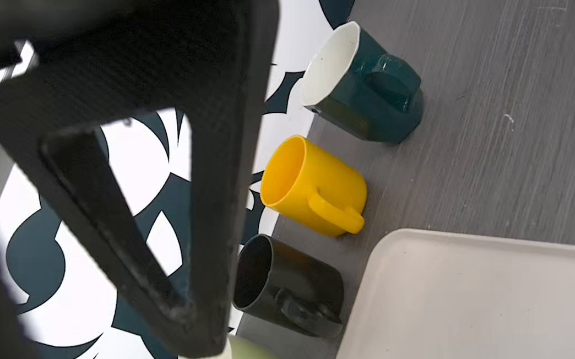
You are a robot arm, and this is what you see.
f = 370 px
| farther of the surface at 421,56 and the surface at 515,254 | The surface at 421,56. |
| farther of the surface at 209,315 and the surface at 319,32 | The surface at 319,32. |
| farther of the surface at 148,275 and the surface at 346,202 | The surface at 346,202. |
